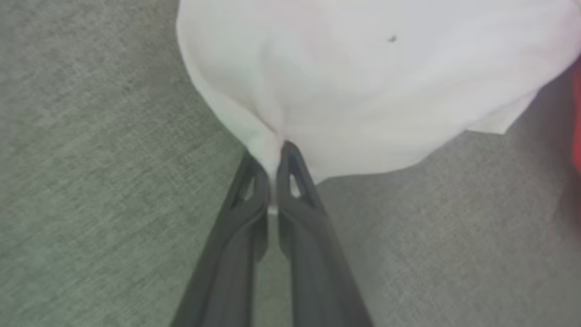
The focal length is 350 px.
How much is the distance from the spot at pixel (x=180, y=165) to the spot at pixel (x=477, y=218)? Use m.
0.105 m.

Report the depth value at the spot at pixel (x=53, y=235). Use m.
0.098 m.

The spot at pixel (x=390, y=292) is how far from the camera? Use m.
0.127 m.

